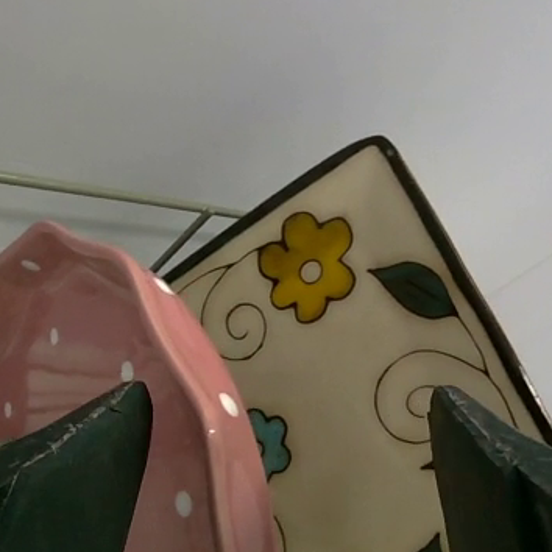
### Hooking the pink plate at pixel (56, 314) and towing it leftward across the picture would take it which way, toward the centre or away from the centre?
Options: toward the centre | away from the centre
away from the centre

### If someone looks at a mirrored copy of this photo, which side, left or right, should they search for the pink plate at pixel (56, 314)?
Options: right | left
right

